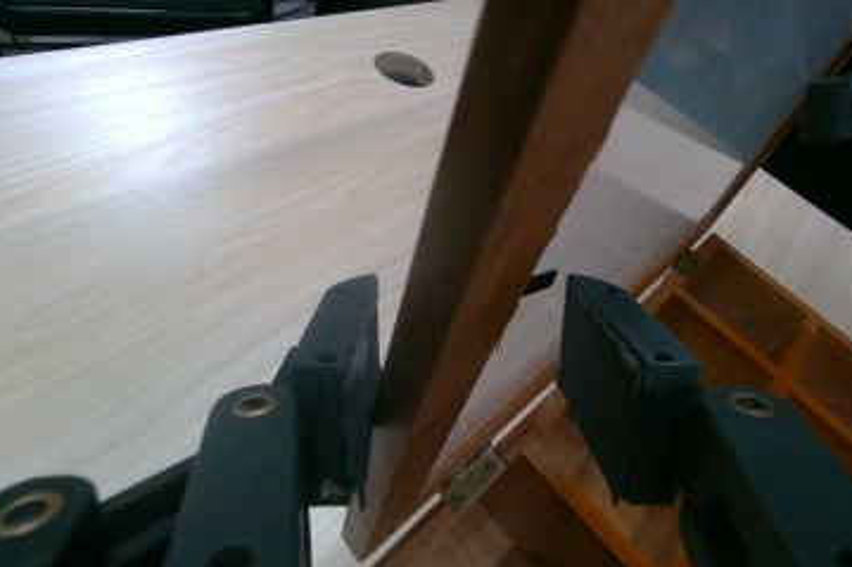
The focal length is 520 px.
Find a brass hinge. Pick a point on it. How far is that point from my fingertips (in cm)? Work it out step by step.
Where the fingertips would meet: pixel (466, 319), depth ≈ 11.4 cm
Brass hinge: pixel (475, 478), depth ≈ 16.3 cm
Forward = object depth - fingertip depth = 16.3 - 11.4 = 4.9 cm
Right of the fingertips ≈ 0.7 cm
Down from the fingertips ≈ 5.4 cm
Straight-line distance = √(forward² + right² + down²) = √(4.9² + 0.7² + 5.4²) = 7.3 cm
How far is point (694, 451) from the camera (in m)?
0.068
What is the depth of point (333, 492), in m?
0.074
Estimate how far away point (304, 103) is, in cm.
34.1
